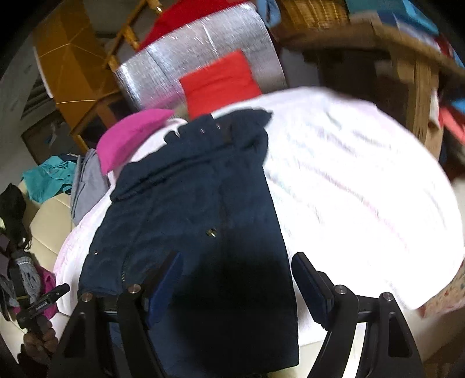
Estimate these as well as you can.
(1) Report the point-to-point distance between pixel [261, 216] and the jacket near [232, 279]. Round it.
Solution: 0.08 m.
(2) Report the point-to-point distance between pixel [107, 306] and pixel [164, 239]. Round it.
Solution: 0.18 m.
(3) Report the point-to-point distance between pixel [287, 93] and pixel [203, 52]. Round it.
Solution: 0.62 m.
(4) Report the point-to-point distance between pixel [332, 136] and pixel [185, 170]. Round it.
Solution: 0.31 m.
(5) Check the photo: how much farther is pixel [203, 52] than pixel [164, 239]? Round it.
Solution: 0.52 m.
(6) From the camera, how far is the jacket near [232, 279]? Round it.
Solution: 0.17 m.
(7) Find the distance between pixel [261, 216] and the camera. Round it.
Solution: 0.21 m.
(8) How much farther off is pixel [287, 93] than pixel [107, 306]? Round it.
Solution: 0.54 m.
